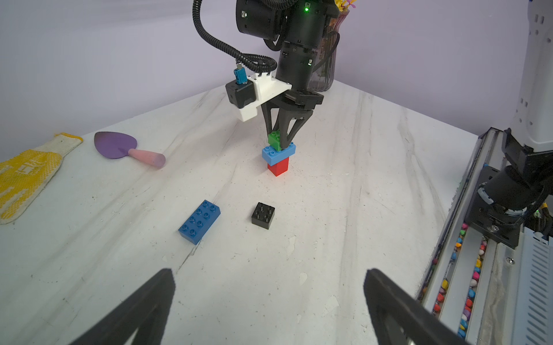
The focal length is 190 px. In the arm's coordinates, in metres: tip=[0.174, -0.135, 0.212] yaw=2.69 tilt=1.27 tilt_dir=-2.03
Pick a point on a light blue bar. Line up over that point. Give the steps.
Light blue bar: pixel (276, 153)
Going straight down, the gripper lands at: (269, 341)
Offset right in the image ≈ 0.010 m
Offset up in the image ≈ 0.263 m
Image right, in the arm's axes = (cos(yaw), sin(yaw)) = (cos(2.69), sin(2.69)) = (-0.900, 0.436)
Image up, in the arm's axes = (-sin(yaw), cos(yaw)) = (-0.436, -0.900)
Move = offset right × image right + offset up × image up = 0.010 × (-0.900, 0.436) + 0.263 × (-0.436, -0.900) = (-0.124, -0.232) m
Goal = tip + move = (0.174, -0.135) + (-0.124, -0.232) = (0.050, -0.367) m
Length of the move = √((-0.124)² + (-0.232)²) = 0.263 m
Lined up before moving (within 0.02 m)? 0.263 ≥ 0.02, so no
